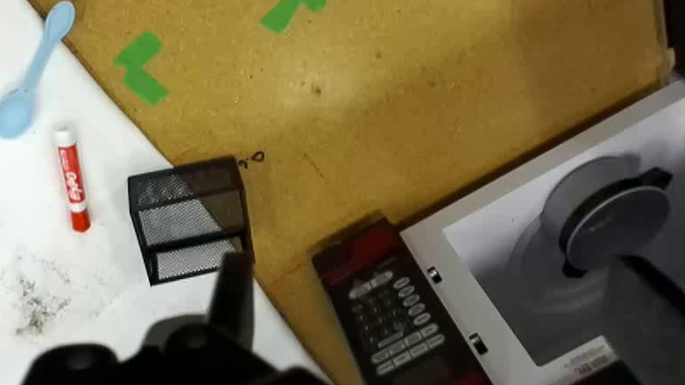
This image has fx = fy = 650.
**Question:** Which is nearer in depth, the surface at (377, 380) or the surface at (75, 324)?
**Answer:** the surface at (377, 380)

**Question:** camera to the surface at (213, 23) distance pls
**Answer:** about 589 mm

**Question:** Compared with the blue spoon at (35, 69), is the surface at (542, 103) farther from the camera? Write 1 for yes and 0 for no.
**Answer:** 1

**Question:** Looking at this photo, is the surface at (216, 114) or the surface at (635, 111) farther from where the picture was taken?
**Answer:** the surface at (635, 111)

**Question:** What distance is there between the surface at (377, 380) and the blue spoon at (35, 69)?
**Answer:** about 418 mm

**Question:** What's the distance from my viewpoint to the surface at (14, 264)?
**Answer:** about 671 mm

